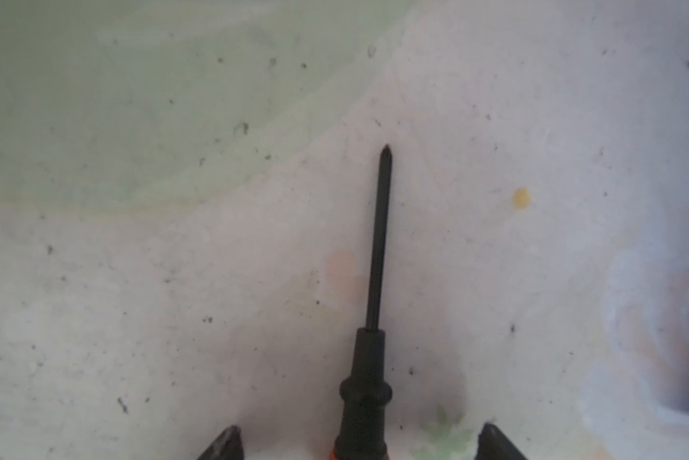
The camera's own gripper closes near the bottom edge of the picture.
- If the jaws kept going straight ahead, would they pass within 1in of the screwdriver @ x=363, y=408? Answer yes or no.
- Yes.
